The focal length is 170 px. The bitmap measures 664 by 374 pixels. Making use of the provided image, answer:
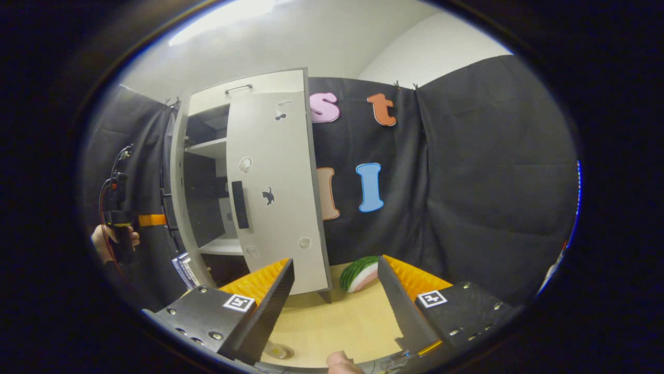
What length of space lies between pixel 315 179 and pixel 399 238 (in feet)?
2.59

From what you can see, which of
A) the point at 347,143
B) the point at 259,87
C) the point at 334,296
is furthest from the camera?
the point at 347,143

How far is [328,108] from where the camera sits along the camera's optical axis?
85.2 cm

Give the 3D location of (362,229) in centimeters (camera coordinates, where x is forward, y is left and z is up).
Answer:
(95.9, -18.0, -26.0)

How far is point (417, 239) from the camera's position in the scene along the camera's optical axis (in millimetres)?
1024

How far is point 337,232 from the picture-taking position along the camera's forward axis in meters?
0.93

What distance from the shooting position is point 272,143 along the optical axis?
1.496 ft

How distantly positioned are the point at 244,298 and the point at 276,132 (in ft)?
1.62

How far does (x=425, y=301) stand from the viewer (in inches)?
2.38

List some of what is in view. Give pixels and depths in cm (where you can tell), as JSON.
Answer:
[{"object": "bottle", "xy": [277, 351]}, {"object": "wooden table", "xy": [337, 322]}, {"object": "cabinet", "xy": [244, 93], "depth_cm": 45.1}]

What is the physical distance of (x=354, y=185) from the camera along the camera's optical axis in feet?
3.02

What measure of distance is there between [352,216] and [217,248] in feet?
2.37

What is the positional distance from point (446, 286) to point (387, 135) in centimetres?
103.0

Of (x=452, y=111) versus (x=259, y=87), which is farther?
(x=452, y=111)

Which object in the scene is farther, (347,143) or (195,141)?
(347,143)

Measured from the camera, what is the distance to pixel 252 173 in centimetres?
44.1

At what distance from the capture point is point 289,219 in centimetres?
47.7

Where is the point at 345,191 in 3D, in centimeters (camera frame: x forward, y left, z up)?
(91.5, -7.1, -0.2)
